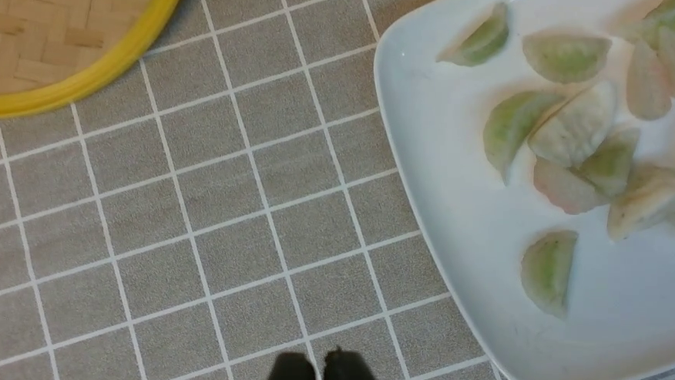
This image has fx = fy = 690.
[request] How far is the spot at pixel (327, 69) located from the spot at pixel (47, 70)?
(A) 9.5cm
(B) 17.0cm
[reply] B
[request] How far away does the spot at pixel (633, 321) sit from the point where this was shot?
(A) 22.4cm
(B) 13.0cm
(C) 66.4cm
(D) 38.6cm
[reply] D
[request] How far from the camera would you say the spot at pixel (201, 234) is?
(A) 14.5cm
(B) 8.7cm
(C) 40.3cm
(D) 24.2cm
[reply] C
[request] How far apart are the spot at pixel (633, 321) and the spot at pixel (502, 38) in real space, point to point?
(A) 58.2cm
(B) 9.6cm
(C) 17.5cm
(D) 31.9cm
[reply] C
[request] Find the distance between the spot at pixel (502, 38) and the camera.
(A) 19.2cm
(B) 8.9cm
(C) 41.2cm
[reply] C
